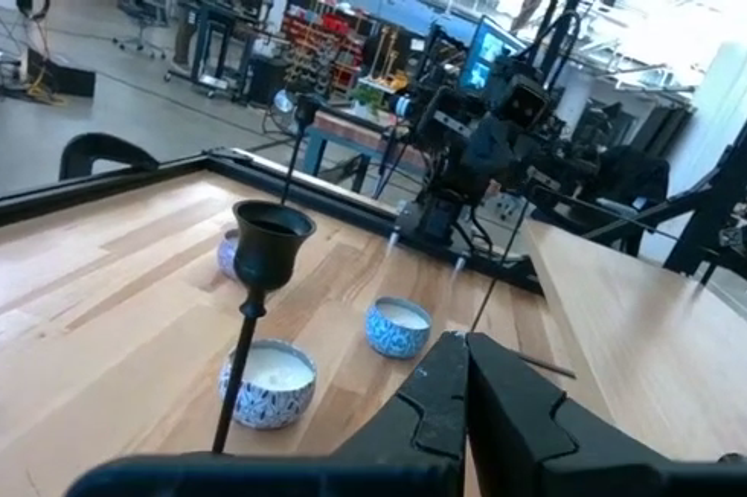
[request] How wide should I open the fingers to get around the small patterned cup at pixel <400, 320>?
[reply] About 6.1 centimeters
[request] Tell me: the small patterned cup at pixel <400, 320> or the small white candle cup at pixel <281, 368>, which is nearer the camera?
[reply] The small white candle cup
